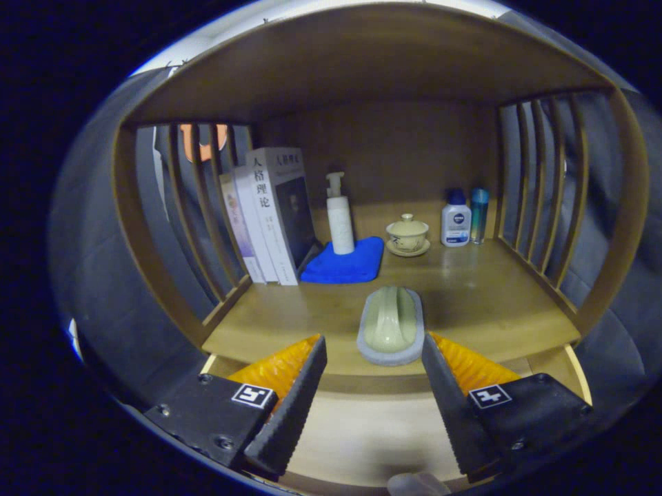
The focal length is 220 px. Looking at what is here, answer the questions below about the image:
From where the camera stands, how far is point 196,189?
301 mm

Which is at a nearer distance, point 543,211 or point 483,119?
point 543,211

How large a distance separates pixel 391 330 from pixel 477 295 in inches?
6.08

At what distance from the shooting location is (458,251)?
1.226 ft

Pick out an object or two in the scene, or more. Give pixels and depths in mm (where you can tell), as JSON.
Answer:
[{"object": "wooden countertop", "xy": [483, 302], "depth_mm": 233}, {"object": "light wooden drawer", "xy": [373, 434]}]

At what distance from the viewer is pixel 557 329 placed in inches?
5.42

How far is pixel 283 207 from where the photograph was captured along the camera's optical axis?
0.366m

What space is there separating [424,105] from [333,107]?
0.183 m

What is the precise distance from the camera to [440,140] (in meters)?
0.347

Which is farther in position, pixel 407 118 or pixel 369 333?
pixel 407 118

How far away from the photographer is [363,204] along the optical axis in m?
0.449

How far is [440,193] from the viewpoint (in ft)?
1.300

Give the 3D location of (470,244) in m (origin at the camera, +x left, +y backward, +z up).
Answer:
(-0.282, -0.389, 0.010)

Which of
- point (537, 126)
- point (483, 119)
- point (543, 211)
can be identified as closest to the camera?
point (537, 126)

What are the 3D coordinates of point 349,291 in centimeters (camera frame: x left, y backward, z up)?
(-2.6, -33.0, -7.6)

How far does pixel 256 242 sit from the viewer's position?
0.371 metres

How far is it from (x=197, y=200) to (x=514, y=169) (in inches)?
22.52

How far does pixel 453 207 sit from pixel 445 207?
2.0cm
